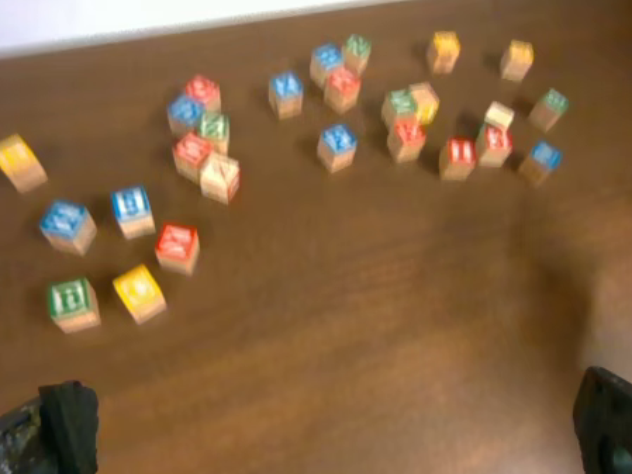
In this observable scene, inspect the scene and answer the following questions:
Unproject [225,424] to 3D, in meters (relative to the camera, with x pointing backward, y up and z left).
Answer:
(-0.378, -0.156, 0.075)

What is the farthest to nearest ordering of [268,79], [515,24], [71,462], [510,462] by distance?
[515,24] → [268,79] → [510,462] → [71,462]

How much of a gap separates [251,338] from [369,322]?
11.3cm

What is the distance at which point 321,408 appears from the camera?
39.4cm

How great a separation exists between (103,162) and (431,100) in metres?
0.379

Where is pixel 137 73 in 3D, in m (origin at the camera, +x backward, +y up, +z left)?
(-0.550, 0.195, 0.214)

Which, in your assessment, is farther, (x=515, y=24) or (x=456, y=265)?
(x=515, y=24)

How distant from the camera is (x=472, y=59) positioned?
64.8 cm

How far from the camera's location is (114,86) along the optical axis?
53.6 cm

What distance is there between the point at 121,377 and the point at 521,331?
1.241ft

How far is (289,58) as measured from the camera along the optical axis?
1.961 ft

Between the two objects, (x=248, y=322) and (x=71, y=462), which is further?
(x=248, y=322)

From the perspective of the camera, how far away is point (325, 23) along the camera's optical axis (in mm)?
642

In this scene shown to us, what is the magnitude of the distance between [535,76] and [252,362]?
0.561 metres

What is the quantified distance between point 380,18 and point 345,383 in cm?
51.9

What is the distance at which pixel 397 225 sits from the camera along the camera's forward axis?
49.5cm

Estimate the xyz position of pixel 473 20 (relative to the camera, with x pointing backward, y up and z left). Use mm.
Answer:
(-694, 331, -241)

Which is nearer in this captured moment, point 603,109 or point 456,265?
point 456,265

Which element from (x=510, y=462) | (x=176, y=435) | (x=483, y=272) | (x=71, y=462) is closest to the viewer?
(x=71, y=462)

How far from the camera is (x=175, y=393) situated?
384 mm

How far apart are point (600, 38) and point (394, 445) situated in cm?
70.9

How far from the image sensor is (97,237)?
443 mm

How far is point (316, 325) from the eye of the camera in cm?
42.9
